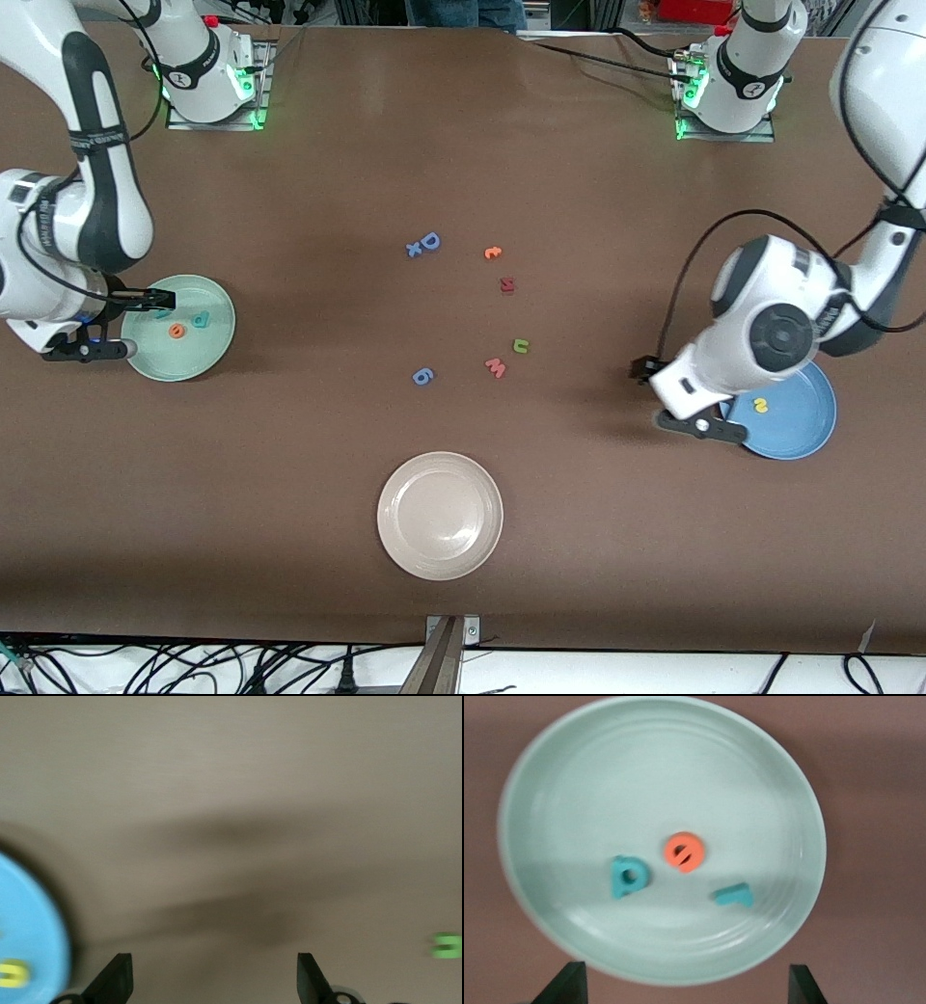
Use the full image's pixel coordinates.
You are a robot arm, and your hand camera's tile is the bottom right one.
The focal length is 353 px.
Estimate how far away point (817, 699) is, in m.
0.20
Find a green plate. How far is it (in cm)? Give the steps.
Location: (540, 798)
Edge pixels: (504, 790), (818, 888)
Apparent size = sqrt((818 - 504)^2 + (888 - 790)^2) = 329 px
True size ≈ 19.7 cm
Distance from the camera = focal length * true size / apparent size = 353 * 19.7 / 329 = 21.1 cm
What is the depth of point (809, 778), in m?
0.22
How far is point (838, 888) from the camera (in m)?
0.25
